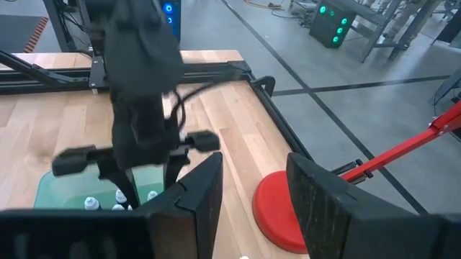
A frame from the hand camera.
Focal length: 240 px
If the gripper's shell got scuffed by the white cap at (91, 203), which side, right or left in the camera's view, would the scuff least likely be on? Format: JSON
=> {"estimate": "right"}
From the camera's view, which side of the white cap at (91, 203), right or left, is farther from the gripper? Format: JSON
=> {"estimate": "left"}
